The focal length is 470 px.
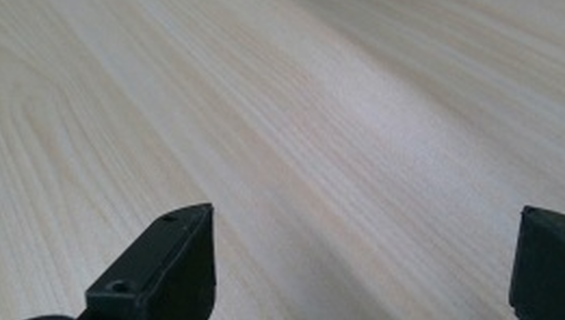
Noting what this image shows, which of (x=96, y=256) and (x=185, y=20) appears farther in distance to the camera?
(x=185, y=20)

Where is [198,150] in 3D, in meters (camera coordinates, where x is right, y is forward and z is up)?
(-0.031, 0.177, 0.003)

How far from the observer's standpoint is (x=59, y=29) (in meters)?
0.24

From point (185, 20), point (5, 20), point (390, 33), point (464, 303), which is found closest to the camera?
point (464, 303)

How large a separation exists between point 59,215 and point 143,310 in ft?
0.43

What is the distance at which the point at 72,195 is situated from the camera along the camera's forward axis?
18.4 cm

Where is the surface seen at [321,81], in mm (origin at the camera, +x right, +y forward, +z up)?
(15, 176, 29)

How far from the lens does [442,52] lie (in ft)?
0.55

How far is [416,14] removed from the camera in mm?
180

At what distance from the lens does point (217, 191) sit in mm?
164

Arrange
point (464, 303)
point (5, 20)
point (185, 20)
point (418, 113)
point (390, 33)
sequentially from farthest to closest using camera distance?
point (5, 20) → point (185, 20) → point (390, 33) → point (418, 113) → point (464, 303)

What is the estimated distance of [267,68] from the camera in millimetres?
188

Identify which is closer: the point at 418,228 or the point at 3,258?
the point at 418,228

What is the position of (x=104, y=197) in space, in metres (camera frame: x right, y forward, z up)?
(-0.065, 0.179, -0.014)

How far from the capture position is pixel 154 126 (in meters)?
0.19

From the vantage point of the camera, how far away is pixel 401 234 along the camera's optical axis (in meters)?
0.14

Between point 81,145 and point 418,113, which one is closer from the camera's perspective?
point 418,113

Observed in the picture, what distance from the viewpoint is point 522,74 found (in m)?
0.15

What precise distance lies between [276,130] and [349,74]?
3.4 cm

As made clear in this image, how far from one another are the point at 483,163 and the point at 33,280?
157 millimetres

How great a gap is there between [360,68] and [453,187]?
0.06m

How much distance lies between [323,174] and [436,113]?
4.2 cm

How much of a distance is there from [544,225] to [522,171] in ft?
0.19
